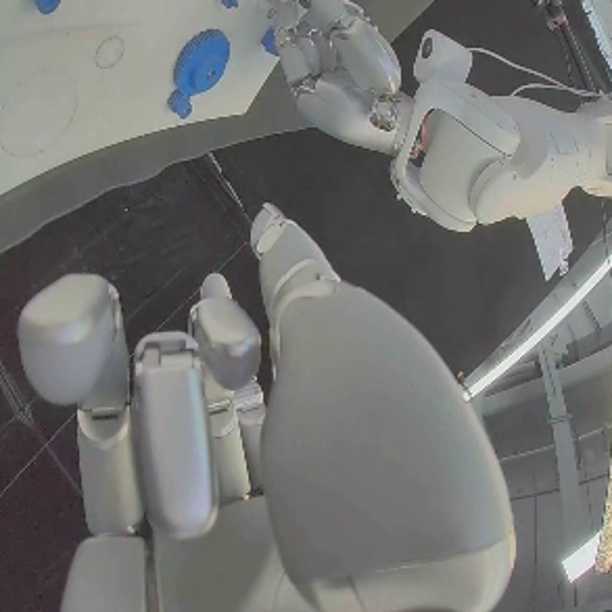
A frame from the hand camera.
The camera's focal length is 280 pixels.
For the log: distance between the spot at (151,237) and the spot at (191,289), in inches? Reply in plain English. The straight-line distance between the spot at (151,237) and the spot at (191,289) is 6.8 in.
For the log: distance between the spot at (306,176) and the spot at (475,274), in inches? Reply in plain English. The straight-line distance between the spot at (306,176) and the spot at (475,274) is 28.6 in.
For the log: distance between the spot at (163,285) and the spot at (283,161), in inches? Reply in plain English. The straight-line distance between the spot at (163,285) and the spot at (283,161) is 20.8 in.
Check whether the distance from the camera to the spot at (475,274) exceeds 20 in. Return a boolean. true
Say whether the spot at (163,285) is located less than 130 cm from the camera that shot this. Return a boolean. true
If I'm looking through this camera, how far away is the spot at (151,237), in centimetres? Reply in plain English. Relative to the camera, the spot at (151,237) sits at a depth of 74.0 cm.
